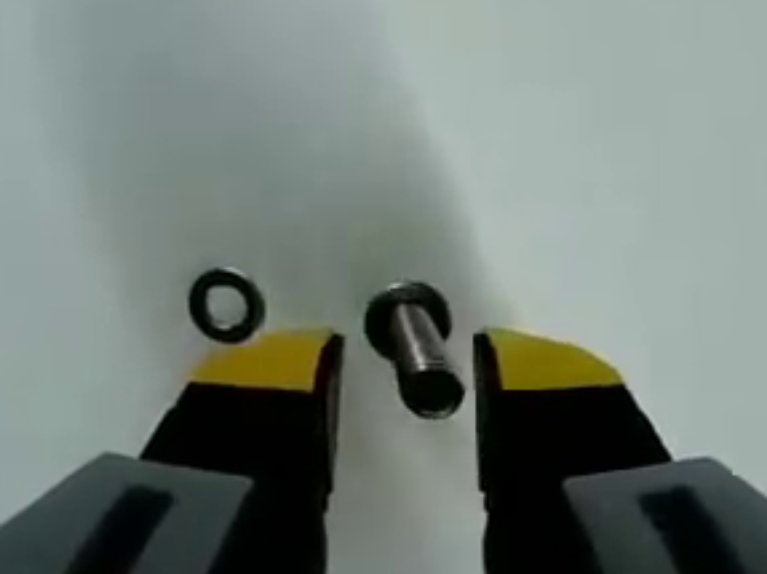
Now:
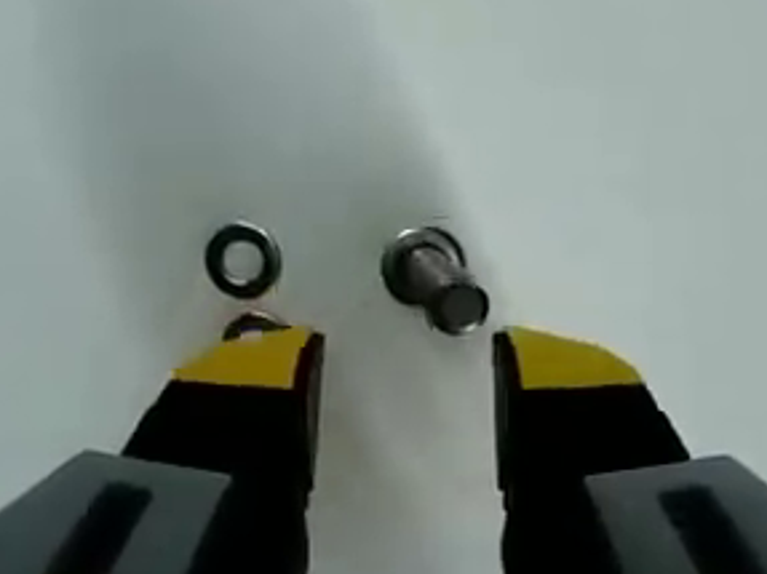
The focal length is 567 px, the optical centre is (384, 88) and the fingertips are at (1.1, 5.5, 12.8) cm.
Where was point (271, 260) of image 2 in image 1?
[254, 305]
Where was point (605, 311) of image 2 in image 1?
[598, 315]
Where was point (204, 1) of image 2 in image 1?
[197, 31]
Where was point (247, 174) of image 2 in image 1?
[239, 196]
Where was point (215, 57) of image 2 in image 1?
[207, 88]
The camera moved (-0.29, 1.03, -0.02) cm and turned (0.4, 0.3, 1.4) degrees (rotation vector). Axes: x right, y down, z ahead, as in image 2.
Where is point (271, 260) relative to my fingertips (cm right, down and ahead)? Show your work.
In image 1: (254, 305)
Lens distortion: too large to triangulate
Estimated depth ≈ 13.6 cm
Right of the camera ≈ -2.9 cm
Down from the camera ≈ 4.3 cm
Offset = (right, down, depth) − fingertips = (-2.9, 4.3, 13.6) − (1.1, 5.5, 12.8) = (-4.0, -1.2, 0.8) cm
Would closing now pinch that exact spot? maybe
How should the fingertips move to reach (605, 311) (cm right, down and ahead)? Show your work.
In image 1: (598, 315)
Lens distortion: too large to triangulate
Estimated depth ≈ 13.6 cm
Right of the camera ≈ 5.9 cm
Down from the camera ≈ 6.0 cm
Offset = (right, down, depth) − fingertips = (5.9, 6.0, 13.6) − (1.1, 5.5, 12.8) = (4.8, 0.5, 0.8) cm
Would closing now pinch that exact spot? maybe
